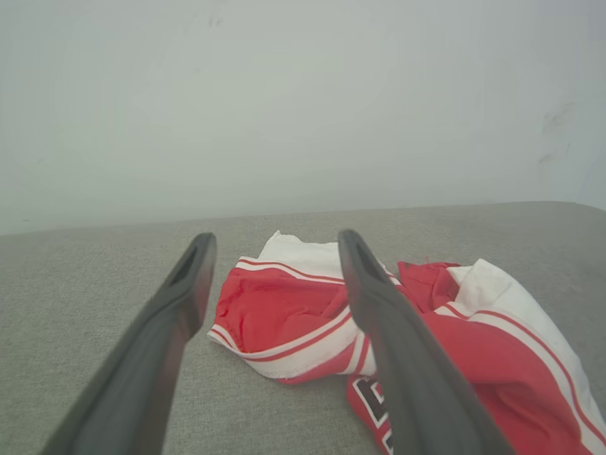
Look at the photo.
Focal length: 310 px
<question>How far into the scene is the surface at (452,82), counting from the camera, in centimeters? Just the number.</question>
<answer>59</answer>
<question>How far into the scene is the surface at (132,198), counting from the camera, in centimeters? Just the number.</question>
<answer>56</answer>
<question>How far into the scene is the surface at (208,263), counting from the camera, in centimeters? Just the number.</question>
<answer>9</answer>
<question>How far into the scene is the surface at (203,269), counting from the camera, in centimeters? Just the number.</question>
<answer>9</answer>
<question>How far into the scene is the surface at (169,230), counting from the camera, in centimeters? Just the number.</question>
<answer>42</answer>
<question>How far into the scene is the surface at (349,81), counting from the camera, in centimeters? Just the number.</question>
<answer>54</answer>
